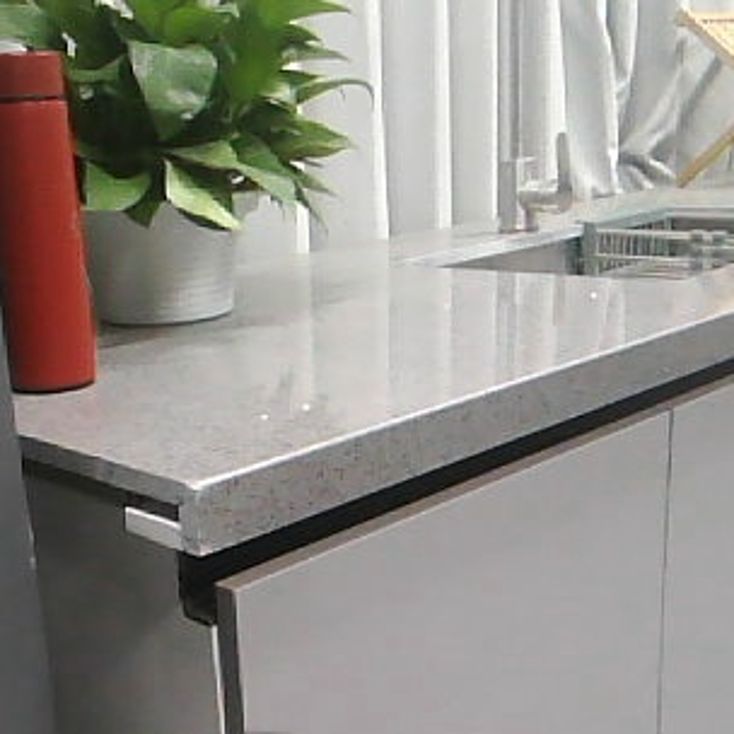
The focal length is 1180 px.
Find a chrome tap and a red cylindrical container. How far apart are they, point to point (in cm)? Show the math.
Chrome tap: pixel (525, 194), depth ≈ 156.5 cm
Red cylindrical container: pixel (20, 85), depth ≈ 78.7 cm
Gap across the image ≈ 53.6 cm
Depth gap = 156.5 - 78.7 = 77.8 cm
Distance = sqrt(gap across the image^2 + depth gap^2) = sqrt(53.6^2 + 77.8^2) = 94.5 cm
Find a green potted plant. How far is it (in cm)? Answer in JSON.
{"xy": [191, 78], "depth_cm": 95.2}
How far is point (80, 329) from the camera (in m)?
0.875
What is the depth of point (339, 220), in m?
1.567
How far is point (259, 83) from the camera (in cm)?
102.7
